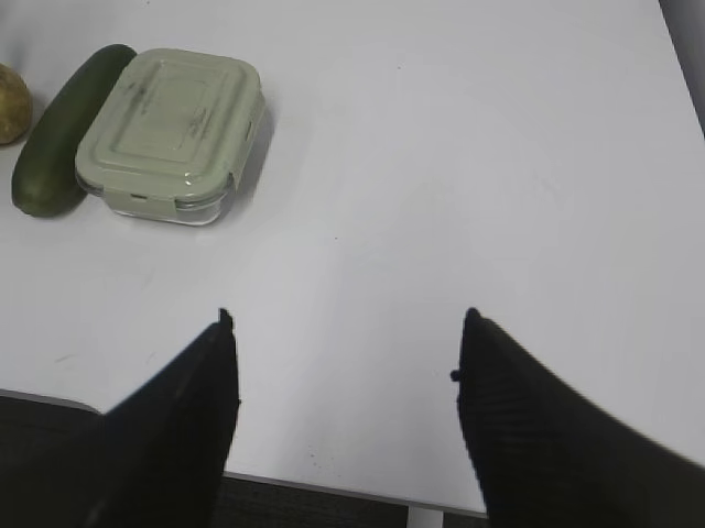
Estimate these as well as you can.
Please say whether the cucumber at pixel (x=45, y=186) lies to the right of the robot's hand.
No.
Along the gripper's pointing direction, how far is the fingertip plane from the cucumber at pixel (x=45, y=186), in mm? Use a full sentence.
Projected onto the approach axis, the distance from the fingertips to the cucumber at pixel (x=45, y=186) comes to 261 mm.
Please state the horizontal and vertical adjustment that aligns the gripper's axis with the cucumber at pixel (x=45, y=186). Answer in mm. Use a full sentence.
To line the gripper up with the cucumber at pixel (x=45, y=186) in its own frame, it should move 202 mm left and 45 mm down.
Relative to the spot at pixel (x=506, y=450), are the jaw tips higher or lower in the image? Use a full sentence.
The jaw tips are higher in the image.
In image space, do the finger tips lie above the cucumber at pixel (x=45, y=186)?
No.
